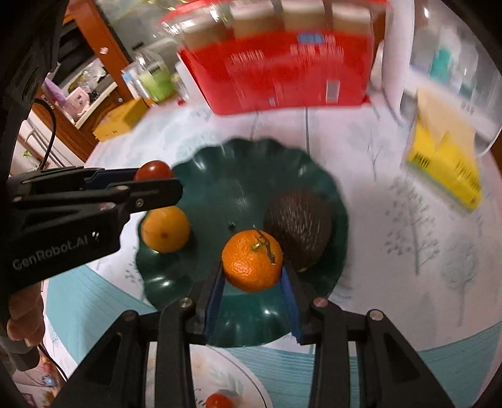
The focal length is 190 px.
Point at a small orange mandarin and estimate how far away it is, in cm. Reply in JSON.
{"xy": [251, 255], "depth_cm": 10.6}
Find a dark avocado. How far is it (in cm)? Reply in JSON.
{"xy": [297, 218], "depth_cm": 14.3}
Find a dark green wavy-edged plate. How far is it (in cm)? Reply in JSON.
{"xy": [229, 182], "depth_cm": 23.8}
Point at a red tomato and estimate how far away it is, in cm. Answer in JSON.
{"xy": [152, 170], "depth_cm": 12.6}
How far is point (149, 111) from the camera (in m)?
0.42
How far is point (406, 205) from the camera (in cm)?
17.9
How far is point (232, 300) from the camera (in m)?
0.18
